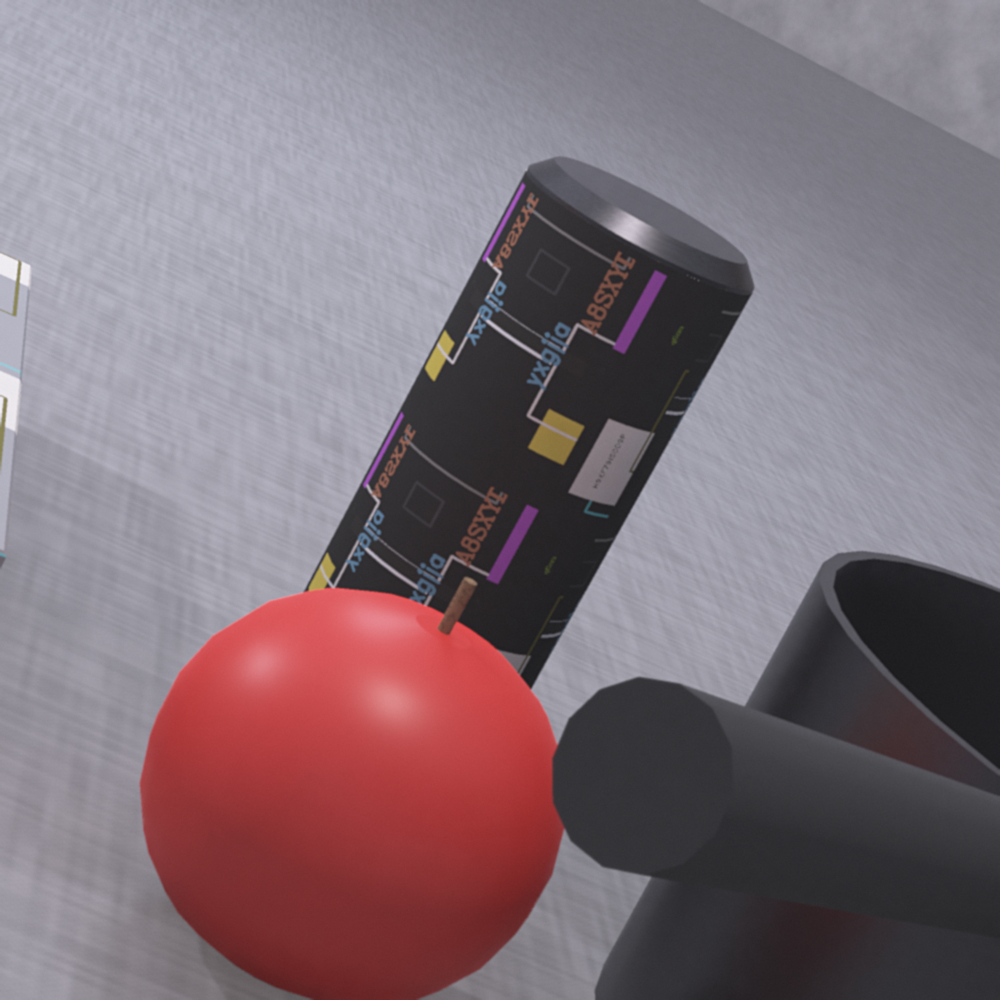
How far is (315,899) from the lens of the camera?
0.443 meters

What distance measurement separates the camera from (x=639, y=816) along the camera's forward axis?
11.82 inches

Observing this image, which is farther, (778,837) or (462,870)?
(462,870)

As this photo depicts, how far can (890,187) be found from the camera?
2441mm

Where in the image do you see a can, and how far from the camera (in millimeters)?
[542,408], 546 millimeters

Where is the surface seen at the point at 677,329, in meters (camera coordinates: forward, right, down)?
(0.545, 0.035, -0.034)

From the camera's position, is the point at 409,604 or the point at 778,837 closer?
the point at 778,837

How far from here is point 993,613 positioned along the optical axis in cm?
59.0

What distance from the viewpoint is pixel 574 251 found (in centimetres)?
54.0

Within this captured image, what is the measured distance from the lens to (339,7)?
1700 mm

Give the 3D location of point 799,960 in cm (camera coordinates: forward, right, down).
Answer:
(47.7, 5.2, 8.0)

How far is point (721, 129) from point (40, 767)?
67.69 inches

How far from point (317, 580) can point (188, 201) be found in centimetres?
44.7

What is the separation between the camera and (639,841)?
30.0 centimetres

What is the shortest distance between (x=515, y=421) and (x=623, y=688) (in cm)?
24.7

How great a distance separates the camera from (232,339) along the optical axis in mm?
854

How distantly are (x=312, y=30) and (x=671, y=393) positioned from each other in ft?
3.402

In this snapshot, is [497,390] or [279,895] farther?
[497,390]
